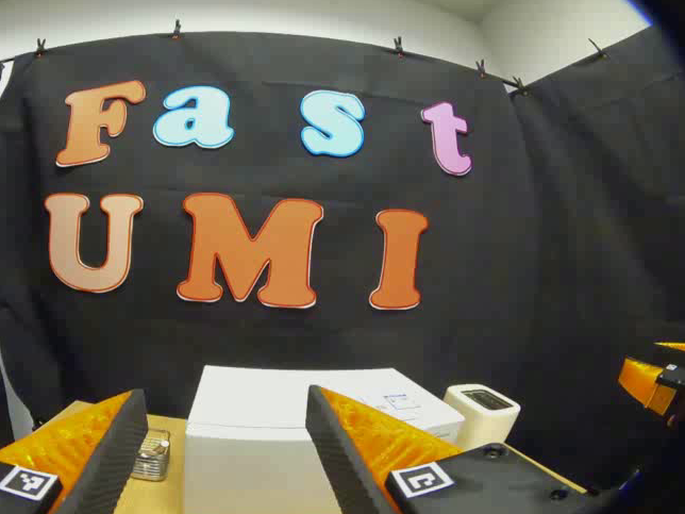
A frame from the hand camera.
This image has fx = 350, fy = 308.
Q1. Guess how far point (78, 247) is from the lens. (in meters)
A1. 0.72 m

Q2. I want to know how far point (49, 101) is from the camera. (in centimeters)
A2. 68 cm

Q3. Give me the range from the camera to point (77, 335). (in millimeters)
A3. 714 mm

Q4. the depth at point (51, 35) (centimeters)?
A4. 66 cm

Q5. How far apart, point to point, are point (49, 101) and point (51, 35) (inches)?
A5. 16 in

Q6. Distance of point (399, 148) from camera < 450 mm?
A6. no

